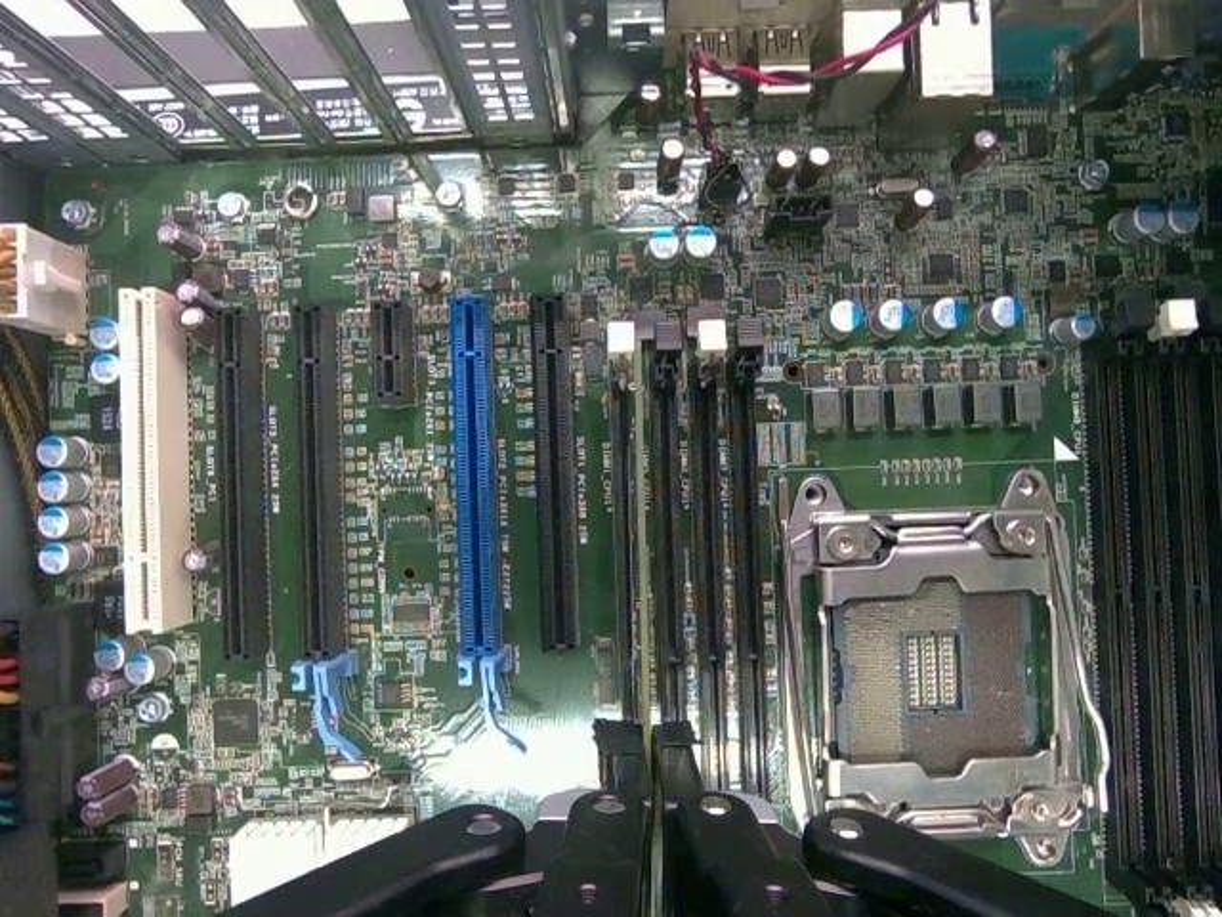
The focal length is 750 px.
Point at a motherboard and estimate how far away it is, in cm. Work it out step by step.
Position in the image: (499, 457)
Opposite edges: (54, 503), (1090, 499)
Apparent span = sqrt((1090 - 54)^2 + (503 - 499)^2) = 1036 px
Real span: about 27.0 cm
Distance = focal length * real span / apparent span = 750 * 27.0 / 1036 = 19.5 cm
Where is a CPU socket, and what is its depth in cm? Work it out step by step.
Position in the image: (951, 686)
Opposite edges: (795, 675), (1083, 667)
Apparent span = sqrt((1083 - 795)^2 + (675 - 667)^2) = 288 px
Real span: about 7.5 cm
Distance = focal length * real span / apparent span = 750 * 7.5 / 288 = 19.5 cm
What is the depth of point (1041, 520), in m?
0.192
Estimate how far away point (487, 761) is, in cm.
19.5
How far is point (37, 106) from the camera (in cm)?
17.2
